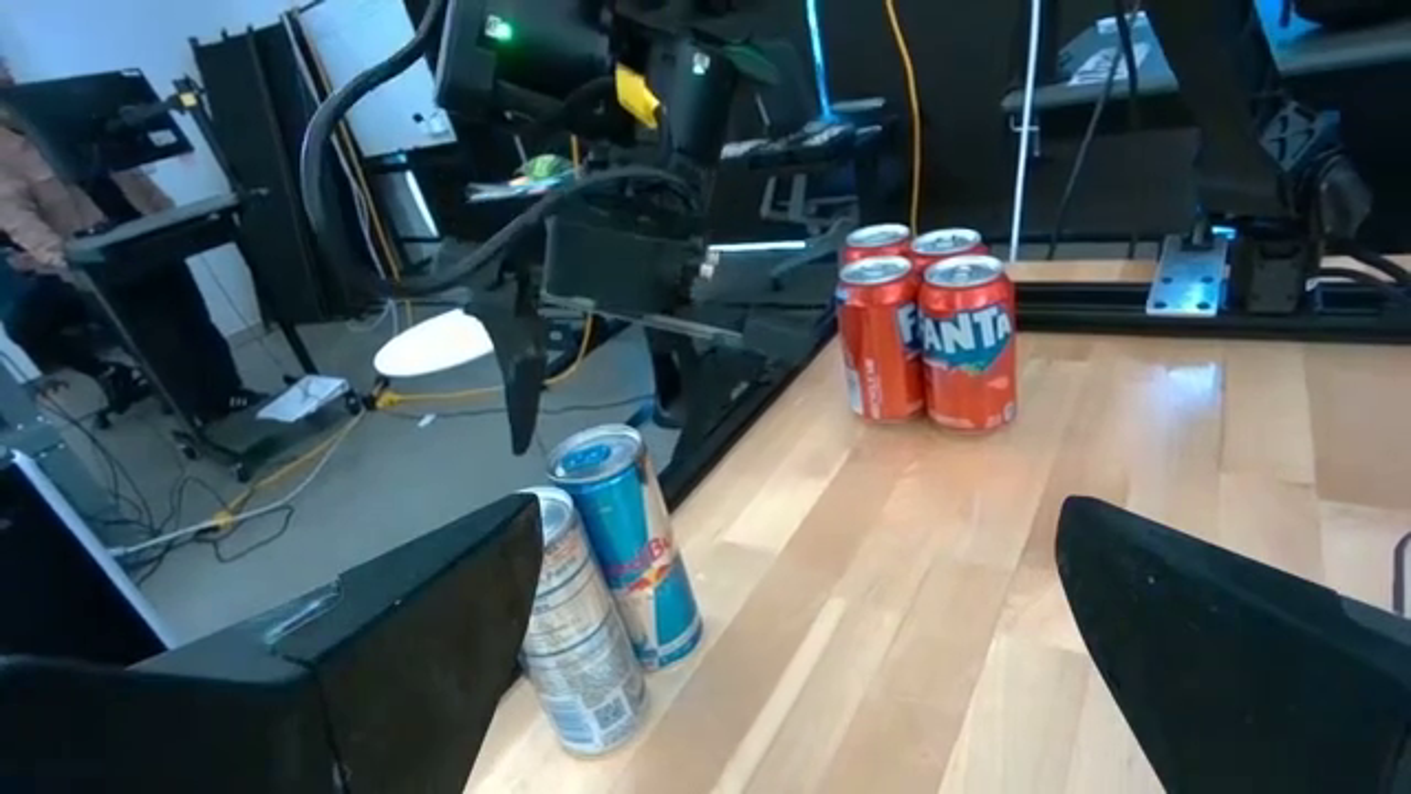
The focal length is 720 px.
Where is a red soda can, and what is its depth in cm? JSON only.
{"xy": [874, 241], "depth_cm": 60.7}
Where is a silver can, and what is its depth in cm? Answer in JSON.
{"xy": [576, 653], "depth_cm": 33.7}
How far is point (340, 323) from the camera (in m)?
5.047
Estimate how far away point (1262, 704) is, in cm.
6.9
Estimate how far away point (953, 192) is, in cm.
301.6
